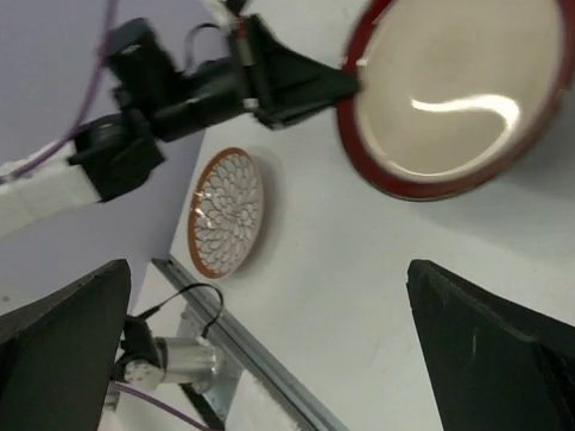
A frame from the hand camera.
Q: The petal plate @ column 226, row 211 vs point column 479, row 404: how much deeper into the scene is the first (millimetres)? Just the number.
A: 639
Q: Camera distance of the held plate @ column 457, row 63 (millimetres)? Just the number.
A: 347
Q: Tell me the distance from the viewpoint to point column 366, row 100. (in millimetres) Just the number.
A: 398
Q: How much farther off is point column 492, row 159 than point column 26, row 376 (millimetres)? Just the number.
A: 224
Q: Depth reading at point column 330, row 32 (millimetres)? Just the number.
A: 628
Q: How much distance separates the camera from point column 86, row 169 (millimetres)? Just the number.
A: 416
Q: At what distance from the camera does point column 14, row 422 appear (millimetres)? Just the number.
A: 83
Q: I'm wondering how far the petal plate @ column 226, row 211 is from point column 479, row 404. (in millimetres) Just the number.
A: 656
